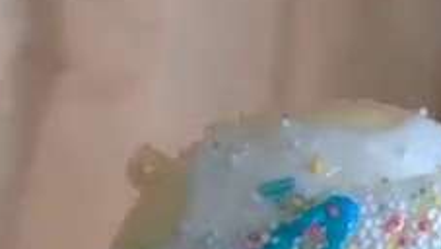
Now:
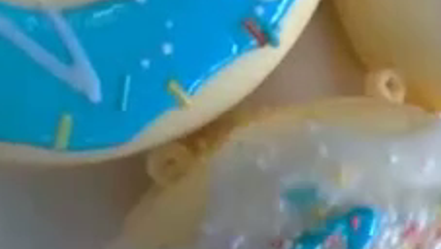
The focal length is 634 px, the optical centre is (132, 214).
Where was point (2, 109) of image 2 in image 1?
out of view
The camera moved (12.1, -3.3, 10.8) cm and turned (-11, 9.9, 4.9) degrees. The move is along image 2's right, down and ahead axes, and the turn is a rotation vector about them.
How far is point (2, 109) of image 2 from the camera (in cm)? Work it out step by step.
Match in image 1: out of view, so can't triangulate
Depth by eye ≈ 8.3 cm
